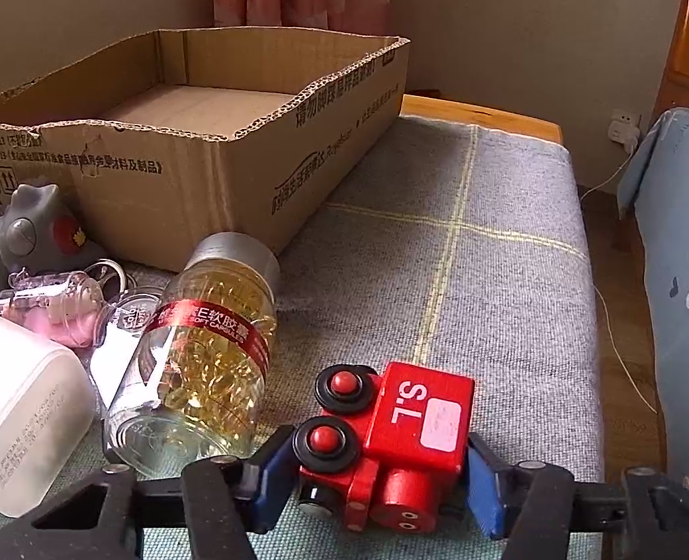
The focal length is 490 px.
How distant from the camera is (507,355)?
0.196m

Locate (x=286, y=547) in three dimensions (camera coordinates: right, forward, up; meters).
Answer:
(-0.019, 0.135, -0.081)

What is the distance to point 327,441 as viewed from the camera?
11.8 centimetres

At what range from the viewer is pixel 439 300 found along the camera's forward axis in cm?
22.2

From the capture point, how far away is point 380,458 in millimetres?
119

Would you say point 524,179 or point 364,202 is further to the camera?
point 524,179

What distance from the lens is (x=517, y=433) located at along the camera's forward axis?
6.56 inches

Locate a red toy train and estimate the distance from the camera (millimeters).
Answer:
[396,441], 120 millimeters

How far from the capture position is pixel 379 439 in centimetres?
12.1

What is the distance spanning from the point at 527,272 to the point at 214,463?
19.1cm

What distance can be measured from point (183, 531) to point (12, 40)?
552mm

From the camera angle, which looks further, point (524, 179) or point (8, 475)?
point (524, 179)

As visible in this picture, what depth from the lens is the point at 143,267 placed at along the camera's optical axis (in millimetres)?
238

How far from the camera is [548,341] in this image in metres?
0.201

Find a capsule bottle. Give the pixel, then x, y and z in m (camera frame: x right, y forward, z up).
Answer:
(204,349), at (-0.044, 0.150, -0.021)

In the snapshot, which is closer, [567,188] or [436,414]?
[436,414]

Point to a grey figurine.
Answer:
[32, 222]

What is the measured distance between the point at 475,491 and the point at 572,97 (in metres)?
1.370

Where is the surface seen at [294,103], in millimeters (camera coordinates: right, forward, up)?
(-23, 213, 80)

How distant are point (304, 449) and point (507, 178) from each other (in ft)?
0.862
